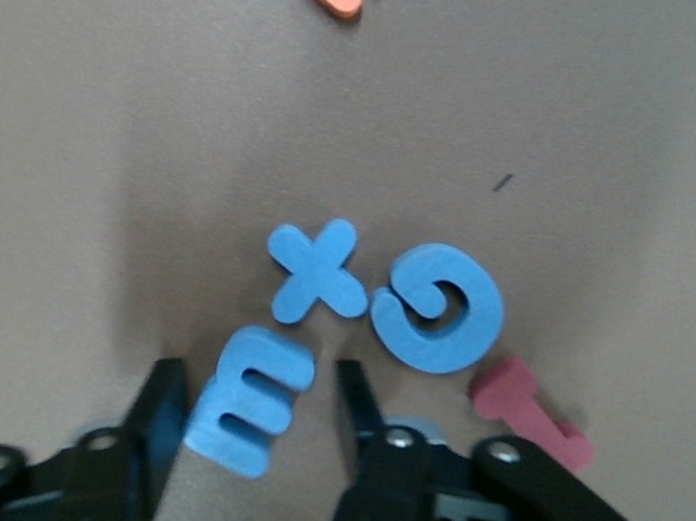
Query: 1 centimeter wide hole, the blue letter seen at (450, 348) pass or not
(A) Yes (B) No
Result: (B)
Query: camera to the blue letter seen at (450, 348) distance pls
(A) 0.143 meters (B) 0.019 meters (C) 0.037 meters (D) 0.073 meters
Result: (A)
